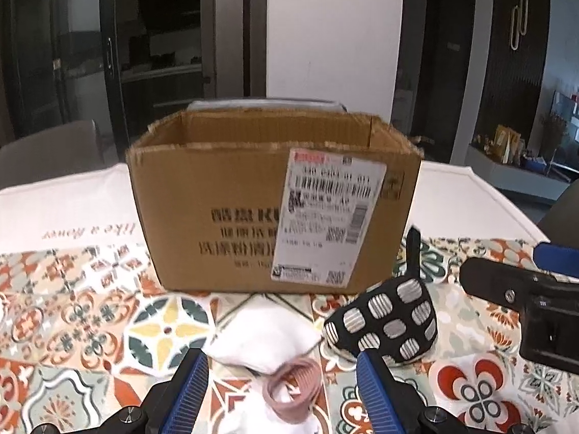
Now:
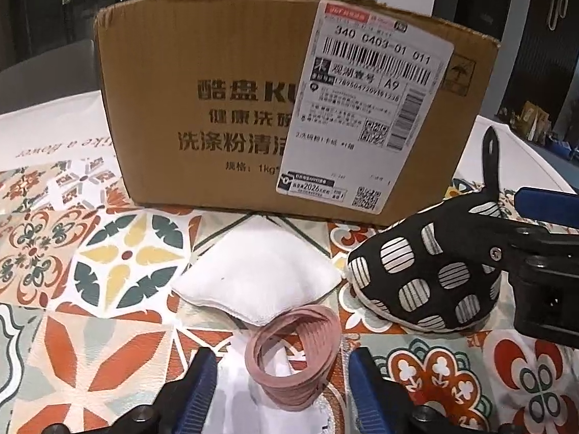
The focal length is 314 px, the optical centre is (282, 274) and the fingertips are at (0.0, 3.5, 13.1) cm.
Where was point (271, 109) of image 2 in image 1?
[263, 226]
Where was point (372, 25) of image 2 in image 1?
[327, 163]
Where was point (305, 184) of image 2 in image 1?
[291, 272]
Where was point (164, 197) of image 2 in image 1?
[190, 285]
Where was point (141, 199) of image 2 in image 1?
[171, 287]
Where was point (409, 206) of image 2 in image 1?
[366, 278]
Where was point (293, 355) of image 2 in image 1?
[292, 390]
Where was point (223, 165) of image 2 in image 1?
[232, 263]
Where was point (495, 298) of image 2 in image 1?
[431, 338]
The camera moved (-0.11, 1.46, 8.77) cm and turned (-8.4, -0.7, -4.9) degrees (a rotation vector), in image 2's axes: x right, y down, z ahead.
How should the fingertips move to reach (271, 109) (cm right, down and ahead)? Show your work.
Match in image 1: (263, 226)
Lens distortion: too large to triangulate
Estimated depth ~ 15.6 cm
Right of the camera ~ -0.6 cm
Down from the camera ~ -9.1 cm
From the fingertips = (right, down, depth) - fingertips = (-0.6, -9.1, 15.6) - (0.0, 3.5, 13.1) = (-0.6, -12.6, 2.5) cm
Would the fingertips close on that exact spot? no
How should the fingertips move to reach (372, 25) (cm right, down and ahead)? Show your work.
Match in image 1: (327, 163)
Lens distortion: too large to triangulate
Estimated depth ~ 11.2 cm
Right of the camera ~ 4.4 cm
Down from the camera ~ -12.1 cm
From the fingertips = (right, down, depth) - fingertips = (4.4, -12.1, 11.2) - (0.0, 3.5, 13.1) = (4.4, -15.6, -1.9) cm
Would the fingertips close on that exact spot? no
